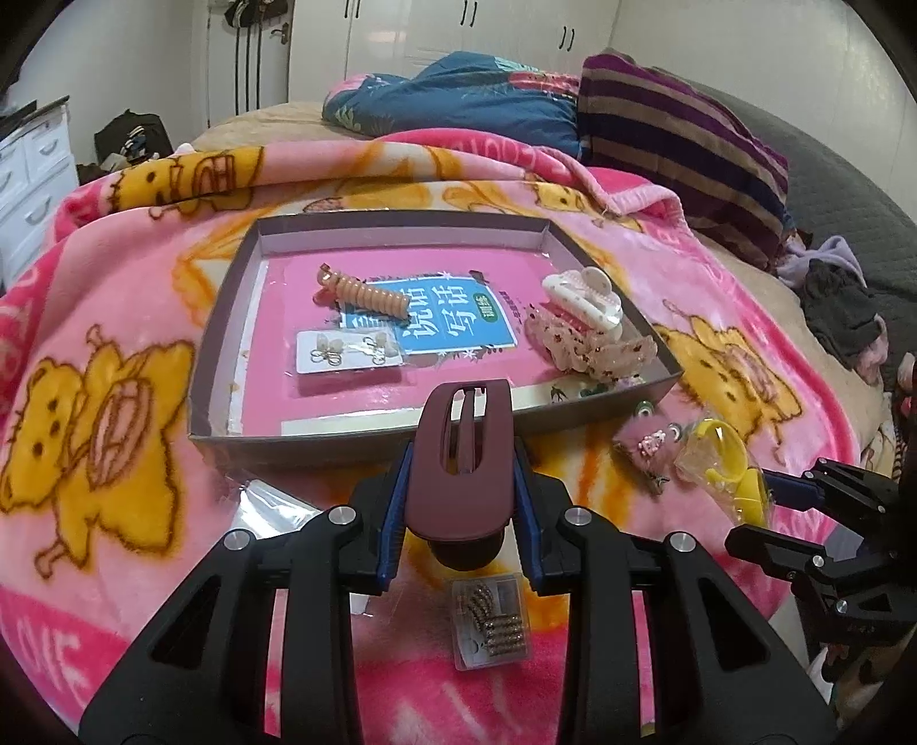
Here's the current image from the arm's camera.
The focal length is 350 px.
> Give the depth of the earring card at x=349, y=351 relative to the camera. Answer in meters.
0.208 m
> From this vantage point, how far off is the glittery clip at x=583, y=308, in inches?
10.4 in
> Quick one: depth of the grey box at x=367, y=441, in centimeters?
15.1 cm
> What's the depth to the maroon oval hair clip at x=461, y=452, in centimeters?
11.5 cm
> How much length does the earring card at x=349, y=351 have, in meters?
0.066 m
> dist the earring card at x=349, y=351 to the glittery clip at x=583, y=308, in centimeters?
17.8 cm
